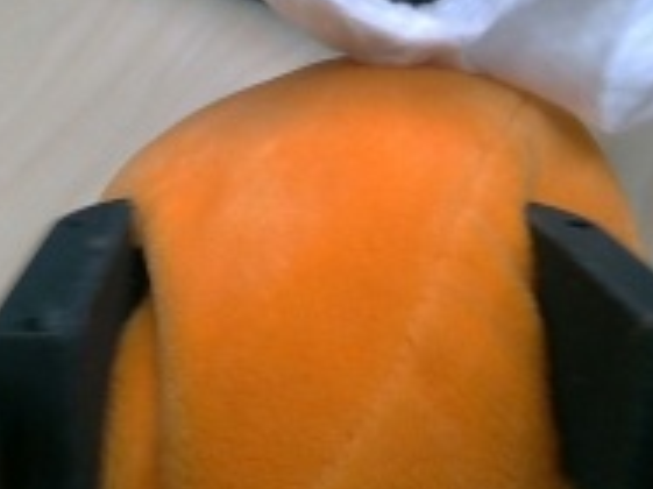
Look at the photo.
Operator: Tell me how far into the scene the spot at [26, 298] sits, measured from the camera. Report lengths in m. A rough figure will do.
Robot: It's about 0.07 metres away.
Operator: What's the depth of the spot at [417, 117] in this frame? Report lengths in m. A rough figure will do.
Robot: About 0.10 metres.
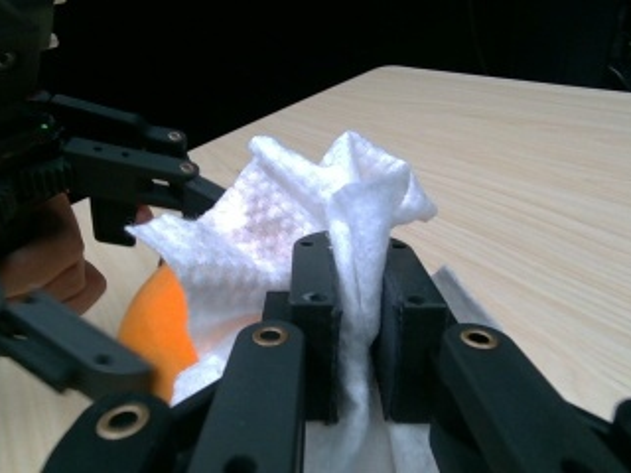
Operator: Tell me how far into the scene the embossed wipe near [282, 225] sits, measured from the camera. Report lengths in m. A rough figure will do.
Robot: It's about 0.11 metres away.
Operator: What's the depth of the spot at [454, 363] in this frame? Report lengths in m. A rough figure will do.
Robot: About 0.06 metres.
